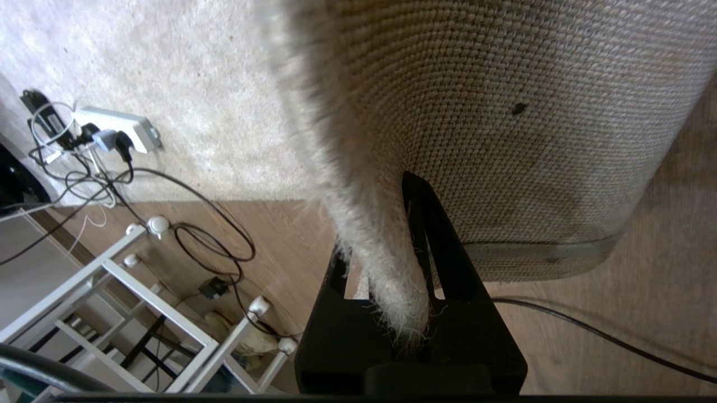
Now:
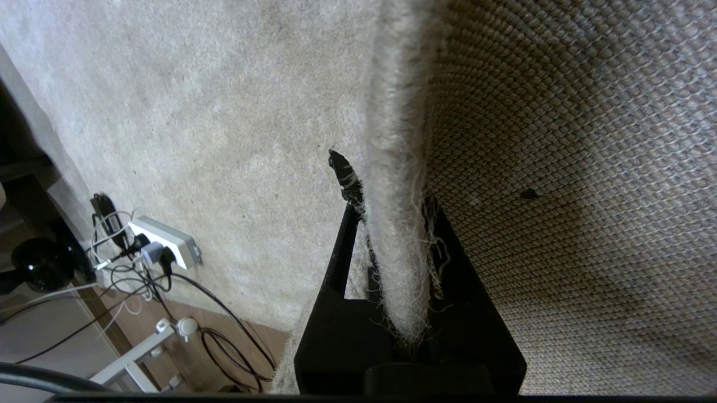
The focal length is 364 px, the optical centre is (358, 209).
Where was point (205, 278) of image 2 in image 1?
[169, 164]
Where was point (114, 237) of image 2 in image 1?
[58, 139]
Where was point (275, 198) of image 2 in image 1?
[230, 41]
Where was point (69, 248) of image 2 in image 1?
[12, 169]
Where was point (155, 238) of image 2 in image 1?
[105, 125]
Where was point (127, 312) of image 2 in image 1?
[91, 226]
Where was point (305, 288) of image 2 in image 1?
[271, 143]
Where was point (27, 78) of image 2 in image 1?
out of view
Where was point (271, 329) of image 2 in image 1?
[243, 203]
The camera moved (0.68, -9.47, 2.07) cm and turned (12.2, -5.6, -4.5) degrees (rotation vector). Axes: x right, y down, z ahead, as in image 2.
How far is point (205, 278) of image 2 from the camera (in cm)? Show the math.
Same point in image 1: (169, 164)
Lens distortion: small
With the camera's turn undone = (169, 164) rotated by (-12.2, 5.6, 4.5) degrees = (214, 229)
Shift in y = 229 - 278 = -49 px
Pixels from centre = 229 - 209 = 20 px
Depth = (focal length * move down - pixels from centre * move ahead) / shift = (364 * (-9.47) - 20 * 2.07) / (-49) = (-3447.08 - 41.4) / (-49) = -3488.48 / (-49) = 71.2 cm
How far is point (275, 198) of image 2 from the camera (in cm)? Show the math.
Same point in image 1: (230, 41)
Lens distortion: small
With the camera's turn undone = (230, 41) rotated by (-12.2, 5.6, 4.5) degrees = (286, 124)
Shift in y = 124 - 198 = -74 px
Pixels from centre = 124 - 209 = -85 px
Depth = (focal length * move down - pixels from centre * move ahead) / shift = (364 * (-9.47) - (-85) * 2.07) / (-74) = (-3447.08 - (-175.95)) / (-74) = -3271.13 / (-74) = 44.2 cm
